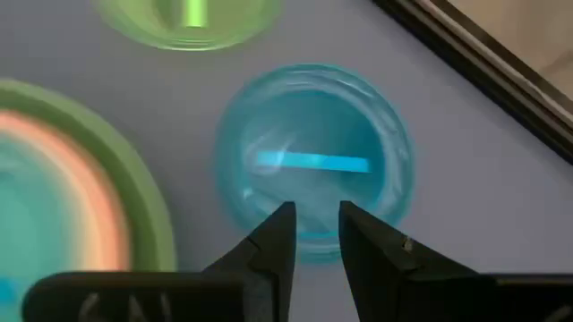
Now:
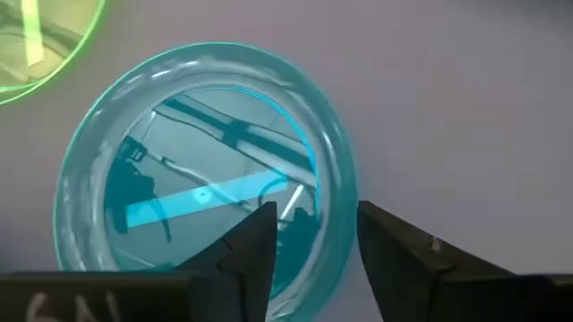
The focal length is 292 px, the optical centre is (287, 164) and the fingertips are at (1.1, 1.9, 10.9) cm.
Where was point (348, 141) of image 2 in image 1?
[412, 155]
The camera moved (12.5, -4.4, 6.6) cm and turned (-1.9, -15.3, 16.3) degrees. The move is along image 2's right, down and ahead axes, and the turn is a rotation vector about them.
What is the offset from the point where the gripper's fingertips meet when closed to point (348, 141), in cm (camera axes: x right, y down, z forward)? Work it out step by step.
Match in image 1: (412, 155)
Lens distortion: small
Corrected for the turn = (412, 155) rotated by (1.9, 15.3, -16.3) degrees = (508, 90)
Shift in x = 508 - 348 = 160 px
Pixels from centre = 508 - 287 = 221 px
Depth = (focal length × move right - pixels from centre × move ahead) / shift = (292 × 12.5 - 221 × 6.6) / 160 = (3650 - 1458.6) / 160 = 2191.4 / 160 = 13.7 cm
Right of the camera = (x - centre x) × depth / focal length = (348 - 287) × 13.7 / 292 = 2.9 cm
Down from the camera = (y - centre y) × depth / focal length = (141 - 164) × 13.7 / 292 = -1.1 cm
Offset = (right, down, depth) - fingertips = (2.9, -1.1, 13.7) - (1.1, 1.9, 10.9) = (1.8, -3.0, 2.8) cm
Between the fingers? no
